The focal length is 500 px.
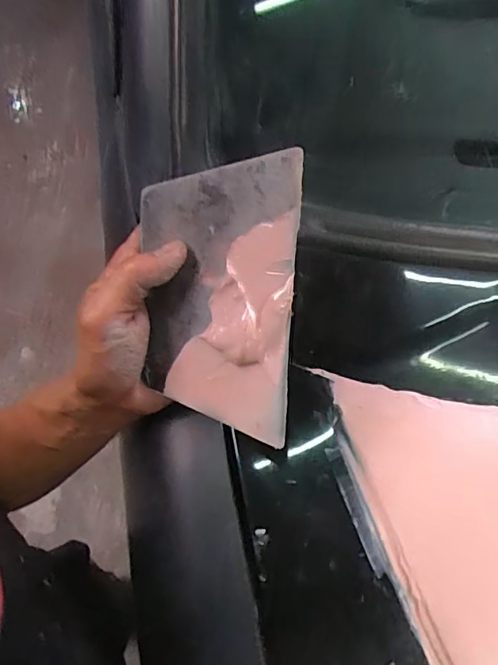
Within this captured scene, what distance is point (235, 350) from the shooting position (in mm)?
260

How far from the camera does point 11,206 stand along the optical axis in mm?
2047

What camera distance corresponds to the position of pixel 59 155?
216.7cm

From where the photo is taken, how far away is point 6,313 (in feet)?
5.653

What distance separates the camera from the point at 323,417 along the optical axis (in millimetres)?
312

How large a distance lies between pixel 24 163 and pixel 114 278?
2.177 m

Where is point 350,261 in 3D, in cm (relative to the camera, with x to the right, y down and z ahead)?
(7.1, -4.9, 34.9)

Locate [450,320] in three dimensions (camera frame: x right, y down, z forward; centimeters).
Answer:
(13.5, -0.8, 33.6)

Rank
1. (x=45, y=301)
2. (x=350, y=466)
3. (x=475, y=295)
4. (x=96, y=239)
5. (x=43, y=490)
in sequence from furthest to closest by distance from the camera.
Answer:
(x=96, y=239), (x=45, y=301), (x=43, y=490), (x=475, y=295), (x=350, y=466)

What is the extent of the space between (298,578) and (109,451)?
1.212m

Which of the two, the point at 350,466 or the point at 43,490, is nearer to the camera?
the point at 350,466

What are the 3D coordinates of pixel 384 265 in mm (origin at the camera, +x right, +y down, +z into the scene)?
(93, -46, 345)

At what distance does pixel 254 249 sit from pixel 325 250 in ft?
0.382

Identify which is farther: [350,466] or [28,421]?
[28,421]

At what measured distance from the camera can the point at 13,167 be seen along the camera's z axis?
6.890 ft

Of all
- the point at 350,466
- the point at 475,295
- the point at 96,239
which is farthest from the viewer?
the point at 96,239

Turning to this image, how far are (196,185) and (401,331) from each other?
6.83 inches

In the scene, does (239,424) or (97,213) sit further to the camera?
(97,213)

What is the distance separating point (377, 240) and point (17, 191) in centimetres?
207.7

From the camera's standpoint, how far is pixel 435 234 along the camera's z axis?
0.342 meters

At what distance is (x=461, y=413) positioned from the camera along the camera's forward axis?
30.5cm

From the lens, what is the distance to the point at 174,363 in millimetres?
283
